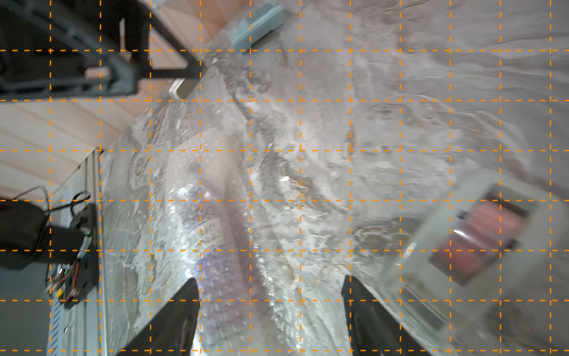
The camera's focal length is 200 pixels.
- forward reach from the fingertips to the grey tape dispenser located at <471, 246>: 4.1 centimeters
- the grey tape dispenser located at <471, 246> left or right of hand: Right
